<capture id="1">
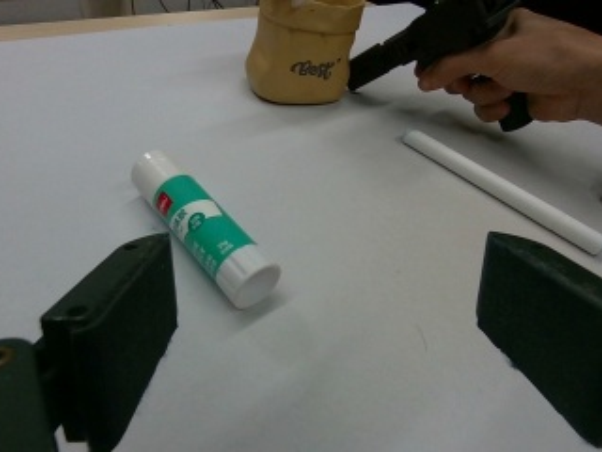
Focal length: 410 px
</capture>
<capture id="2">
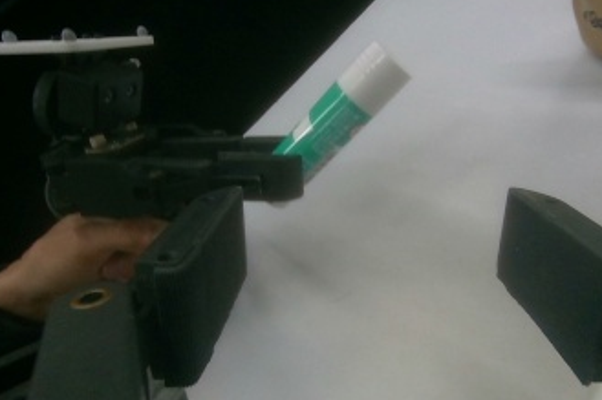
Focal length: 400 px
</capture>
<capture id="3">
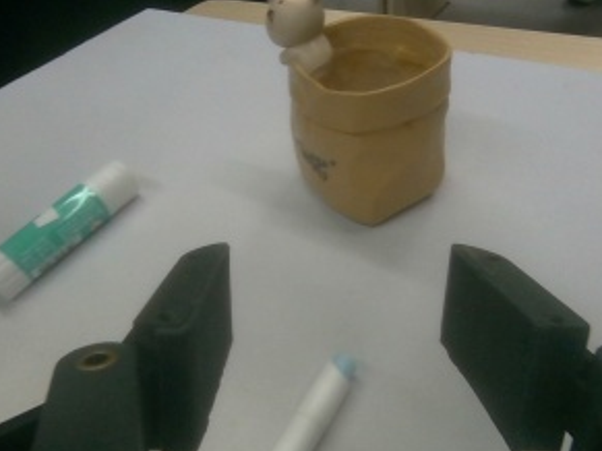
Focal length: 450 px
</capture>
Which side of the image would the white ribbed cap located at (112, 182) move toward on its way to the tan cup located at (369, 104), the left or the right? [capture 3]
Right.
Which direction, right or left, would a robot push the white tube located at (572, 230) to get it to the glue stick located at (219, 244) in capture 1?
Left.
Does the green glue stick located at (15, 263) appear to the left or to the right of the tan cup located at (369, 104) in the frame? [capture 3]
Left.
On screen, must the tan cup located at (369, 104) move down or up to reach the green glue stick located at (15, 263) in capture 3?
Down.
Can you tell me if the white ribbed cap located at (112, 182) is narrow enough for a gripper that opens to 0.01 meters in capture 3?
No.
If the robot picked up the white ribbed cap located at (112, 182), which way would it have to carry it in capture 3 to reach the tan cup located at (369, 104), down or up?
Up.
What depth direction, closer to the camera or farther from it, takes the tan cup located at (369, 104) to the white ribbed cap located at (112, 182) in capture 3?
Farther.
